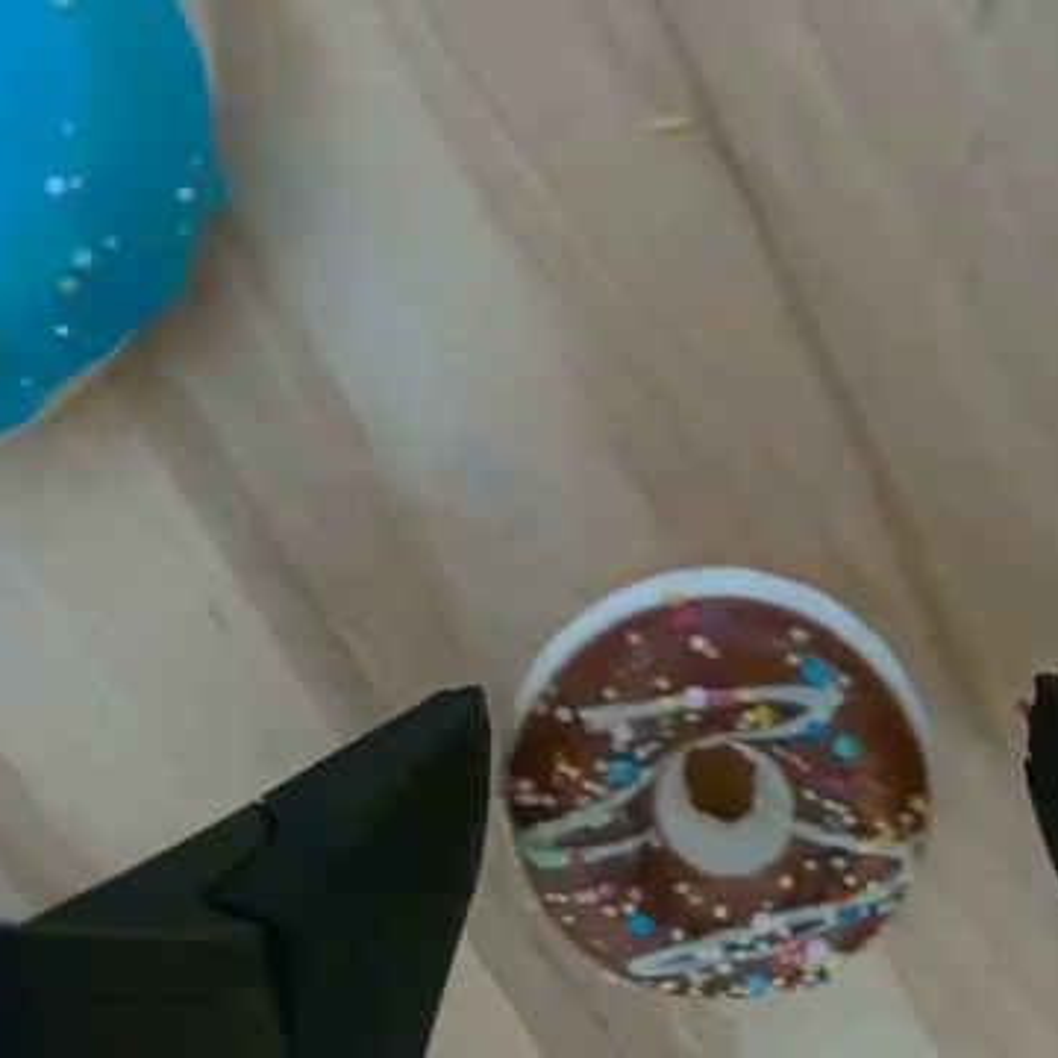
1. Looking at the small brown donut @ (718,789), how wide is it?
4.4 cm
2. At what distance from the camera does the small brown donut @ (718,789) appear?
10.4 cm
